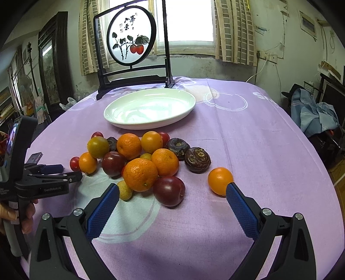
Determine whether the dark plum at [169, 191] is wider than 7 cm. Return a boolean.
false
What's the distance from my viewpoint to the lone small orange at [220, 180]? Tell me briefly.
15.7 cm.
